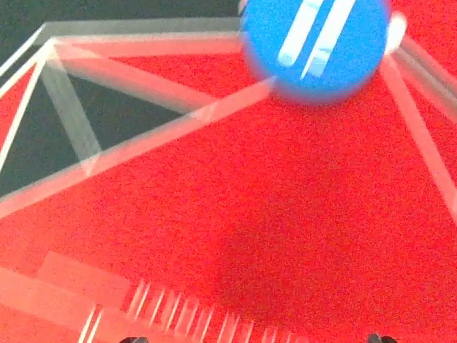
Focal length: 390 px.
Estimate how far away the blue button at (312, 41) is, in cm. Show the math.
Real size ≈ 4.7 cm
Opposite edges: (245, 41), (385, 41)
Size in pixels = 385 − 245 = 140 px
Distance from the camera = focal length × real size ÷ size in pixels = 390 × 4.7 ÷ 140 = 13.1 cm
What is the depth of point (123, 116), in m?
0.13
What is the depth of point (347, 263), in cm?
12.8
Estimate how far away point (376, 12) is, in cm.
13.1
